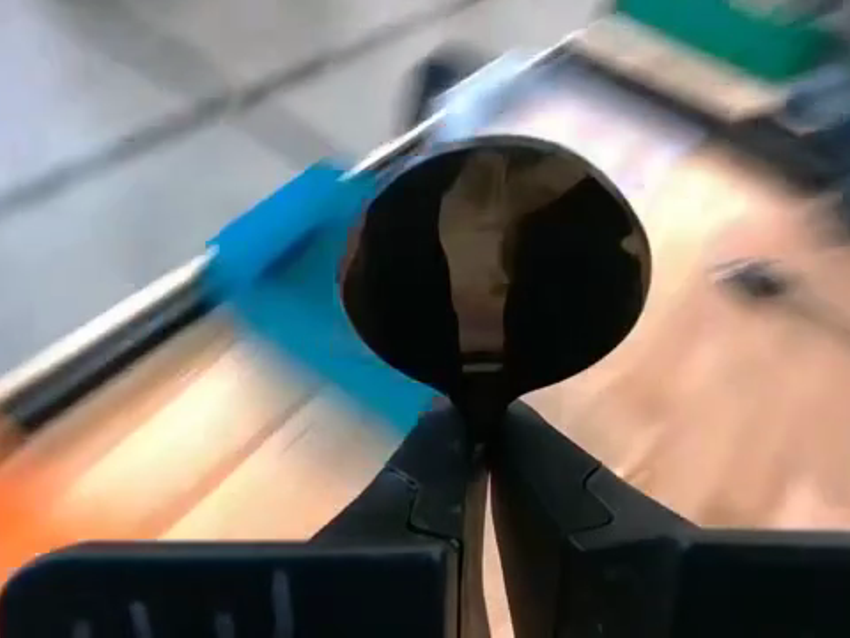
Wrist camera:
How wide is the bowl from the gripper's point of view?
4.2 cm.
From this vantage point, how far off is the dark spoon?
8.5 cm.
